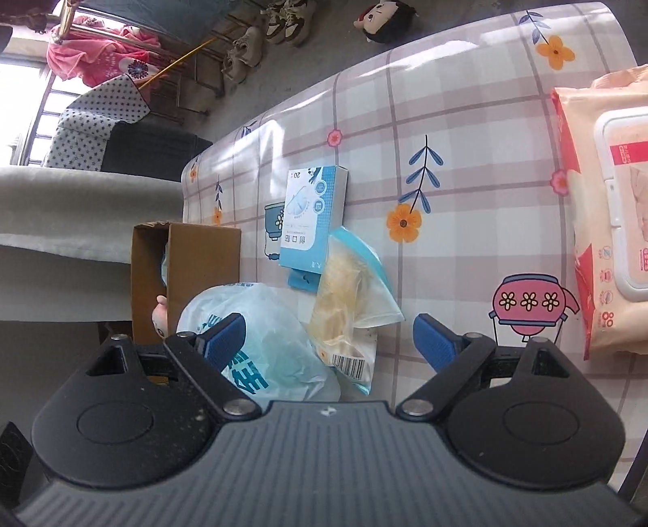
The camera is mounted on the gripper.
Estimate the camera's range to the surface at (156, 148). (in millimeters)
approximately 1169 millimeters
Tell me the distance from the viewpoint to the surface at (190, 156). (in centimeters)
approximately 131.7 centimeters
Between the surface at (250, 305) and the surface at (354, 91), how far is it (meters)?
approximately 0.269 meters
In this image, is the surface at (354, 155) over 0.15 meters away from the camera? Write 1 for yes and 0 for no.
1
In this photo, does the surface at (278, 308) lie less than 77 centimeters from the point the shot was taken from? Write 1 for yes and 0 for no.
1
